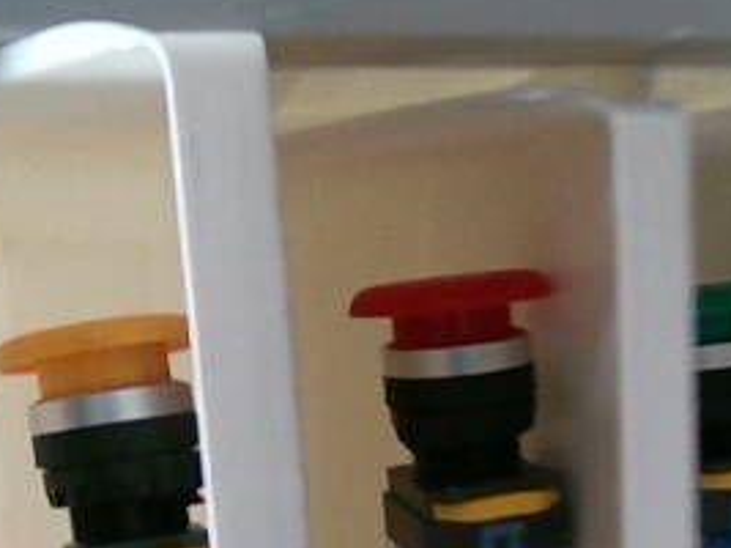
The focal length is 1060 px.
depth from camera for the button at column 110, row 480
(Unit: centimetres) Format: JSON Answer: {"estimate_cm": 18.1}
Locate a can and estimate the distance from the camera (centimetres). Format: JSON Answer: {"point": null, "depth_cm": null}
